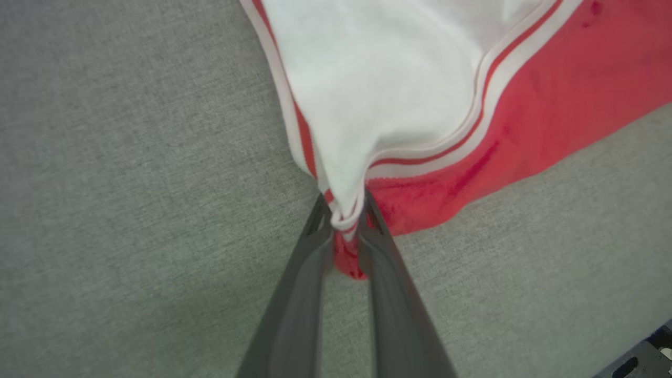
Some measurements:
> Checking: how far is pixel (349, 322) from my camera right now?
11.6 centimetres
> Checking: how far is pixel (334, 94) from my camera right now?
9.5 centimetres
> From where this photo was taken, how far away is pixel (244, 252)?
10.9 centimetres
